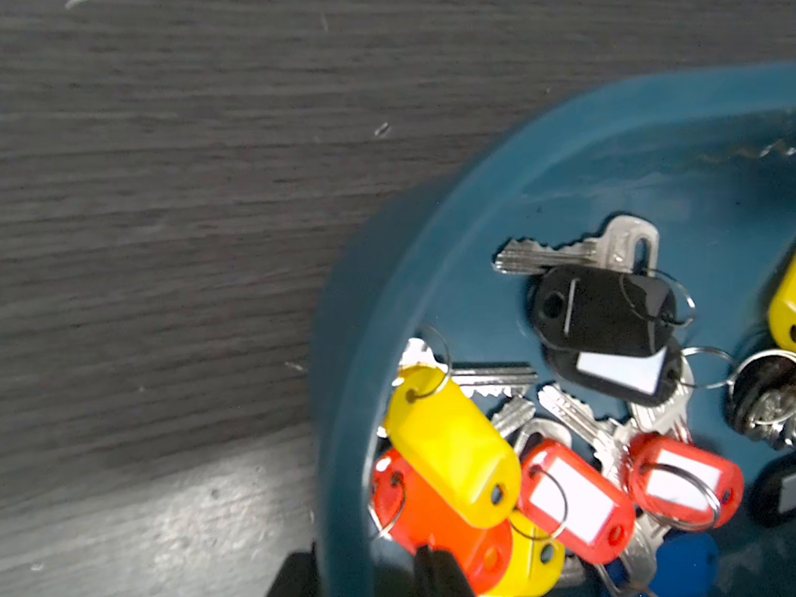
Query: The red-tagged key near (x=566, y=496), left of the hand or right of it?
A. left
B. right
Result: B
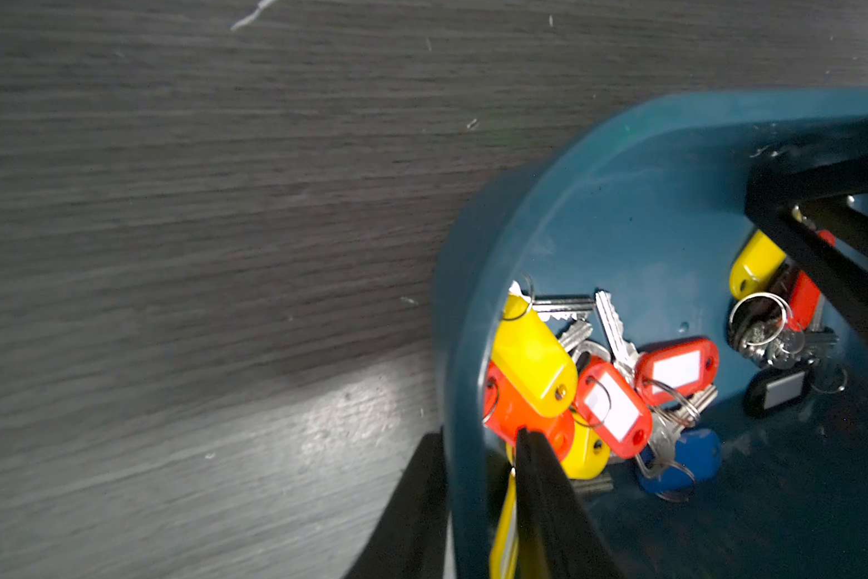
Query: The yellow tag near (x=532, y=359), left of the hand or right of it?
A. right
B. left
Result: A
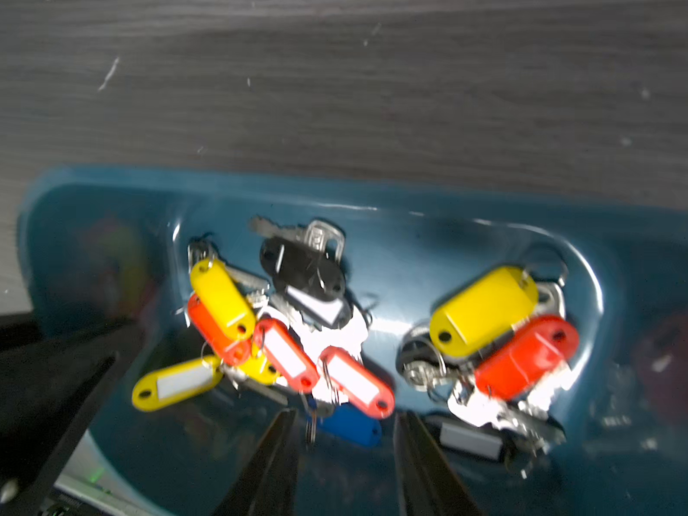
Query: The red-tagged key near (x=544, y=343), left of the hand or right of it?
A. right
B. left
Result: A
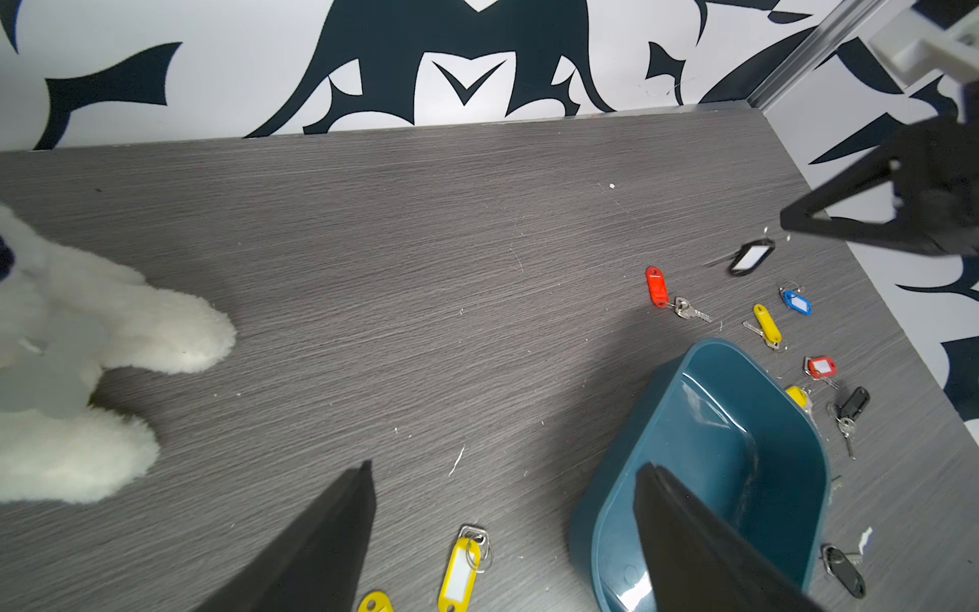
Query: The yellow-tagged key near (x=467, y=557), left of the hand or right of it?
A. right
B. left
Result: B
